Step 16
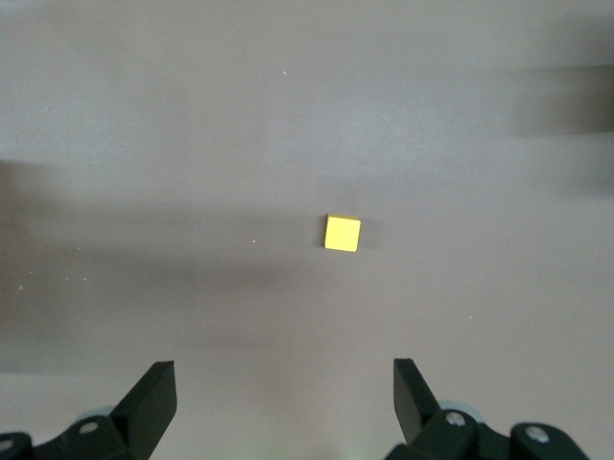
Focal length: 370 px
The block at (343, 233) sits 57.5 centimeters from the camera.
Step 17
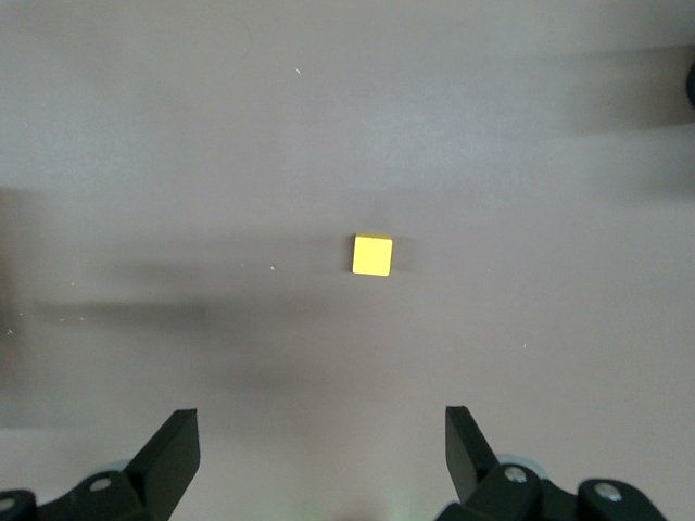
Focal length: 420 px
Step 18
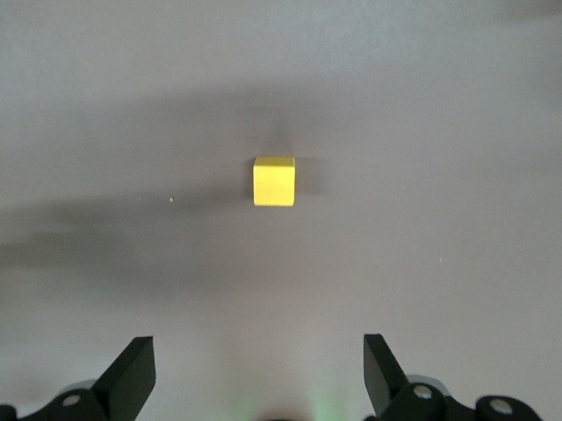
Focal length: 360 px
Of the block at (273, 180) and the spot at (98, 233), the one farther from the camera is the spot at (98, 233).
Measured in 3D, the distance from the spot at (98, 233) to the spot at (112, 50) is 25.3 centimeters.
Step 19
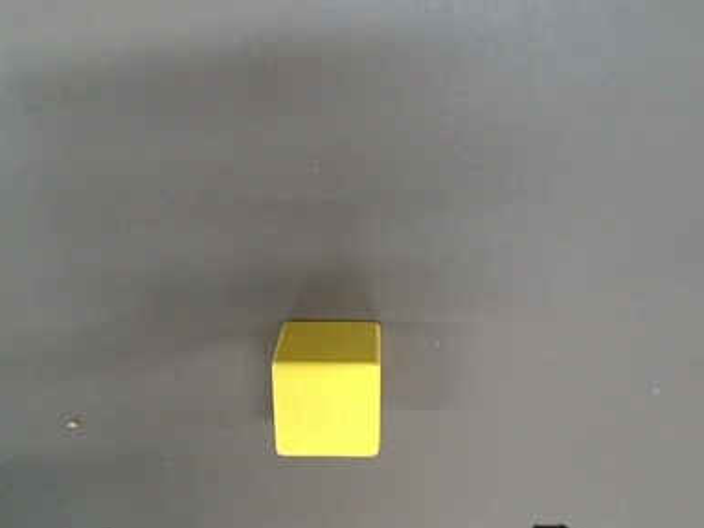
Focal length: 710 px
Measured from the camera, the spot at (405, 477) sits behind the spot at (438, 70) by 7.2 centimeters.
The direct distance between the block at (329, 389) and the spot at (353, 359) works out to 1.7 centimeters.
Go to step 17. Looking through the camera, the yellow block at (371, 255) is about 56.3 centimeters away.
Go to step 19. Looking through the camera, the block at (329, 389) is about 32.6 centimeters away.
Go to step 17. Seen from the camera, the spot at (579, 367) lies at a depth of 62.8 centimeters.
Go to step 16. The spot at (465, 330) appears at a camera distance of 63.9 centimeters.
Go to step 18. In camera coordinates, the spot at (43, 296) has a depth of 56.5 centimeters.
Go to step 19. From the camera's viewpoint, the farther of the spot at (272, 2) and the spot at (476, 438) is the spot at (476, 438).
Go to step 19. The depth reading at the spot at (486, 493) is 39.5 centimeters.
